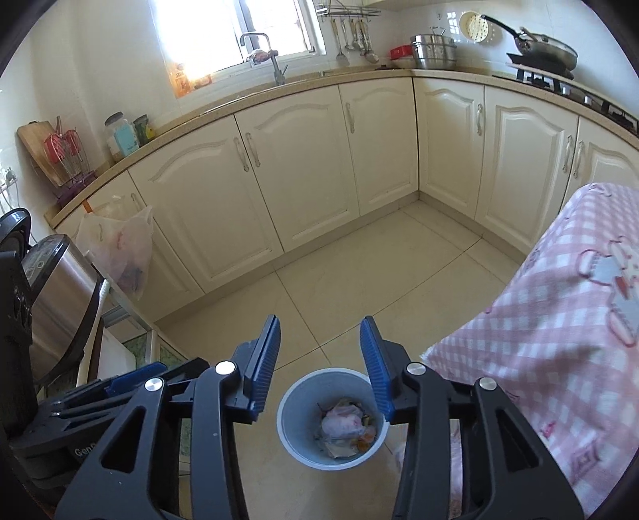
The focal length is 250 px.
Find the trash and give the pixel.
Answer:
(345, 425)

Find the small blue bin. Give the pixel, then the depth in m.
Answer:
(297, 436), 0.489 m

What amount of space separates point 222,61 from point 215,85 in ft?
0.640

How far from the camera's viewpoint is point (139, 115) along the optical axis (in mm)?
868

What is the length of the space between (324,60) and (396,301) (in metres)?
1.450

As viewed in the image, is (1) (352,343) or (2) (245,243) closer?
(1) (352,343)

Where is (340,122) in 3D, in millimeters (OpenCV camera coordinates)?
(88, -563, 896)

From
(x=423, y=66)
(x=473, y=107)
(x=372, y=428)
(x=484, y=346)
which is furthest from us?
(x=423, y=66)

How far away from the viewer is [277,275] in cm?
117.0

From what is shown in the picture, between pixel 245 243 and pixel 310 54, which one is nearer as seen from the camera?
pixel 245 243

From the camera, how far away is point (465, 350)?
0.845 ft

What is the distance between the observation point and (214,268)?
40.28 inches

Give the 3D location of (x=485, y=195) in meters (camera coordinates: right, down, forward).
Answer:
(0.756, -0.297, 0.906)

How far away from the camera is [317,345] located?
2.859ft

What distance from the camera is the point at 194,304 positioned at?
107.6 centimetres

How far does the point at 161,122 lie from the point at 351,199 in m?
1.120

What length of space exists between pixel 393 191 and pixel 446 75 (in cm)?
68.6

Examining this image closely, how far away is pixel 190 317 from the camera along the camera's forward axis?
1.085 m

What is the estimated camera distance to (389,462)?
510 millimetres
